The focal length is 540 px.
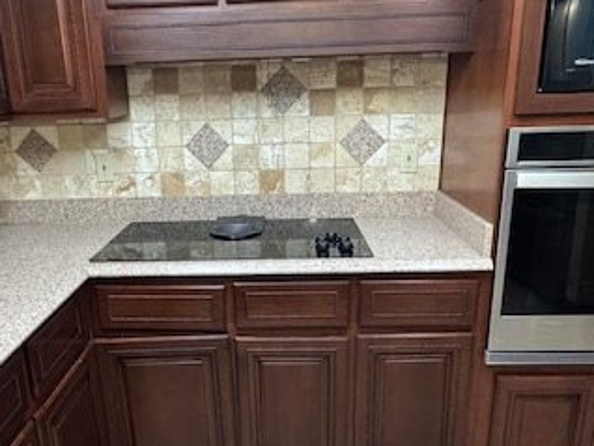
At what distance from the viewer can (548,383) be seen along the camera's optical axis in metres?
1.86

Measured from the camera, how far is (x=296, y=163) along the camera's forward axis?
2297 mm

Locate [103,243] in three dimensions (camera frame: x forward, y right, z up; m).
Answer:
(2.00, -0.74, -0.08)

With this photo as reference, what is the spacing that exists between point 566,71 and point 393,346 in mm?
954

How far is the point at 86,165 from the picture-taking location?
7.43 feet

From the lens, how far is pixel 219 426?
6.17 ft

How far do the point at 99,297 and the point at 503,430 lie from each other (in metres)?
1.45

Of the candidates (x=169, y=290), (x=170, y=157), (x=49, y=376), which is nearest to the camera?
(x=49, y=376)

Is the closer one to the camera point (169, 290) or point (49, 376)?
point (49, 376)

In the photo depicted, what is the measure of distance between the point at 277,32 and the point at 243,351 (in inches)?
42.9

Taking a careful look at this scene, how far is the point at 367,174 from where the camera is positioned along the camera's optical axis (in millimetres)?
2314

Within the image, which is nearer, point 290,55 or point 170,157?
point 290,55

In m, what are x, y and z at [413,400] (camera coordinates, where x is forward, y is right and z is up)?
(1.88, 0.40, -0.62)

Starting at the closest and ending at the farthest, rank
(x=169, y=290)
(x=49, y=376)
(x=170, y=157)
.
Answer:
(x=49, y=376) < (x=169, y=290) < (x=170, y=157)

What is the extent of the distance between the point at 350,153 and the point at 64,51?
3.80 feet

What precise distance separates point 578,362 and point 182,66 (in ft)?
5.92

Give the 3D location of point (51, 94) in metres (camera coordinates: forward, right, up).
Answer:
(1.91, -0.89, 0.46)

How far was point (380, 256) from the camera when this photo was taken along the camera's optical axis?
5.88ft

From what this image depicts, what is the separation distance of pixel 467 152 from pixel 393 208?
44 cm

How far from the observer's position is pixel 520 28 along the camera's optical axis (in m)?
1.61

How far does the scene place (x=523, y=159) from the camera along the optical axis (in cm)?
166

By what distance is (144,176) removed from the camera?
2285 millimetres
